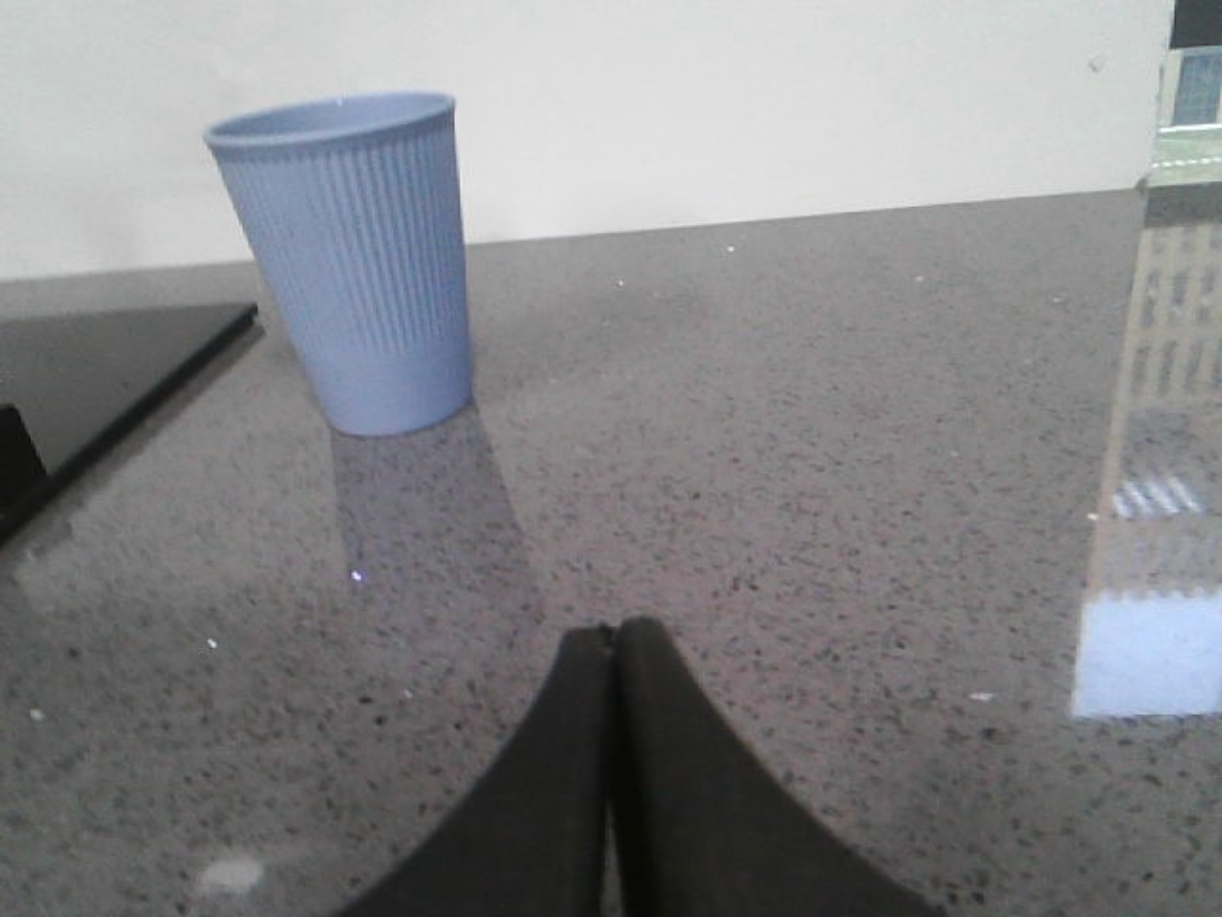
> I'm wondering whether the light blue ribbed cup is less wide than 13 centimeters.
[1] Yes [2] No
1
> What would the light blue ribbed cup measure tip to tip?
[1] 25.6 centimeters [2] 12.5 centimeters
2
